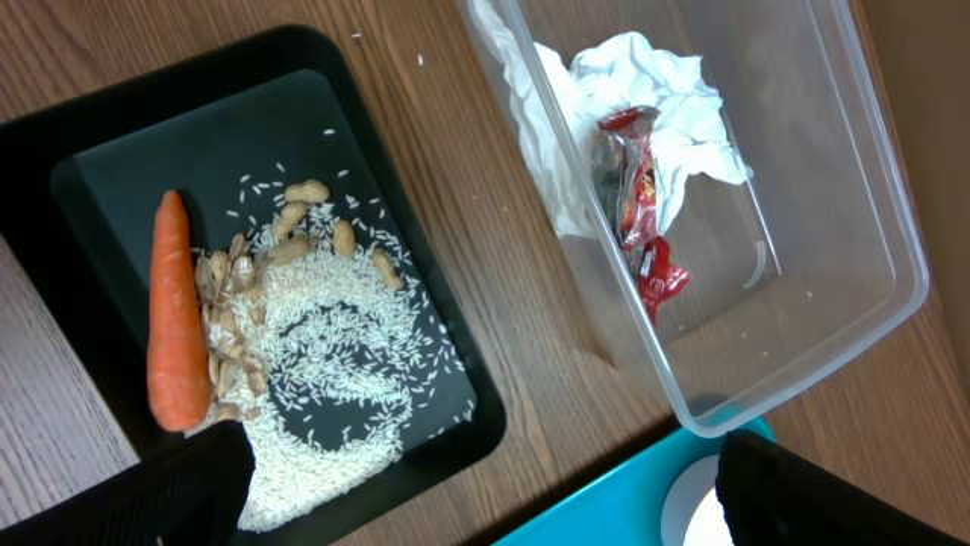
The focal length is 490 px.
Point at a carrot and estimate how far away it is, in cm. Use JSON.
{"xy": [179, 389], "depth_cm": 26.9}
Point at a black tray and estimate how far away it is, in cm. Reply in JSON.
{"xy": [85, 273], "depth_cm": 27.6}
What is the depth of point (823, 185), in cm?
32.9
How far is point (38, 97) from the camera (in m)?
0.272
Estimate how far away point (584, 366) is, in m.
0.358
